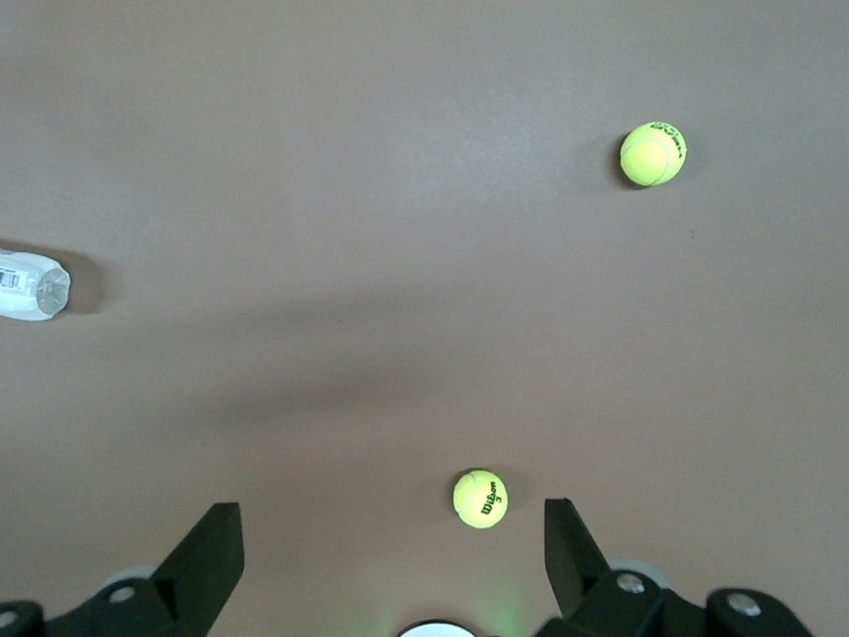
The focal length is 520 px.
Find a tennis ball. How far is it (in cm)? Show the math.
Pixel: (653, 153)
Edge pixels: (620, 153), (685, 153)
Apparent size = 685 - 620 = 65 px
Actual size: about 6.7 cm
Depth = focal length * actual size / apparent size = 520 * 6.7 / 65 = 53.6 cm
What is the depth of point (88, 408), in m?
0.66
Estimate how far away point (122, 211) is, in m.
0.61
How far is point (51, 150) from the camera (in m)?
0.59
